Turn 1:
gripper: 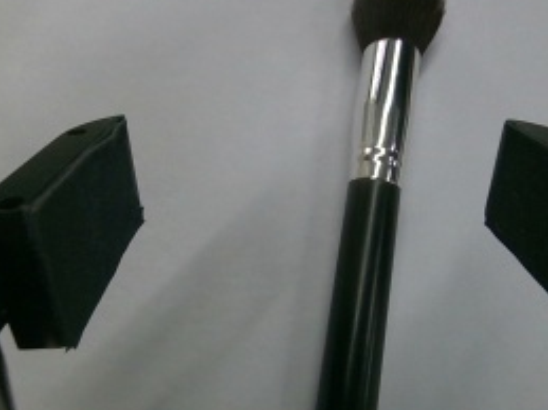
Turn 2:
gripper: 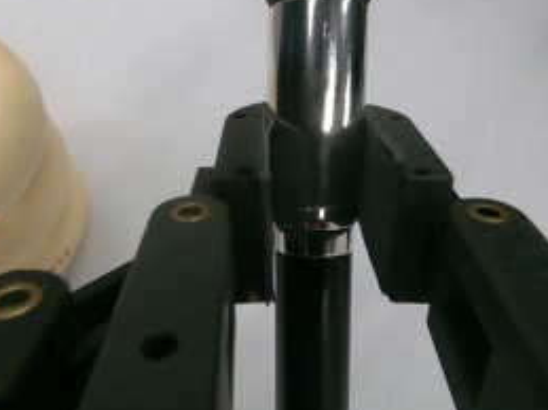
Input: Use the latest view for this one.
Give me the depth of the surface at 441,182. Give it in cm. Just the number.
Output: 8.1
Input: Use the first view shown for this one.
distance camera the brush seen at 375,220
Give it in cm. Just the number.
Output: 13.7
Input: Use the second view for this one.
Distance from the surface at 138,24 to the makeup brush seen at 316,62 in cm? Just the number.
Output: 25.1
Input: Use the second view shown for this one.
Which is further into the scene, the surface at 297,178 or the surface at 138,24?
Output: surface at 138,24
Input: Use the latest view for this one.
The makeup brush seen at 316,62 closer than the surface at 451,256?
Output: No.
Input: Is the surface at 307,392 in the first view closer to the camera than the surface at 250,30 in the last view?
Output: Yes.
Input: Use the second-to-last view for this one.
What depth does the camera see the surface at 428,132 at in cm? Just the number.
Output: 16.5
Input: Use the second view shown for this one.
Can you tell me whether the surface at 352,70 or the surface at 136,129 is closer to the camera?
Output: surface at 352,70
